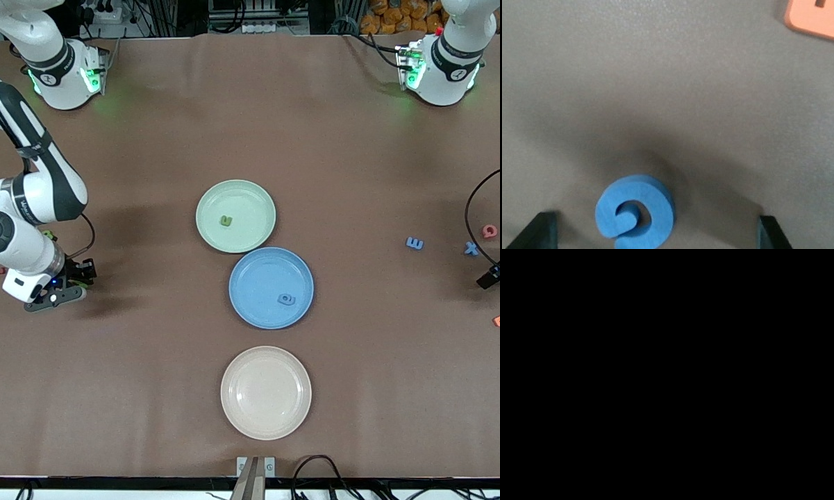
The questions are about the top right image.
Measured left/right from the fingertips, the blue letter near (x=634, y=214) sits 8 millimetres to the left.
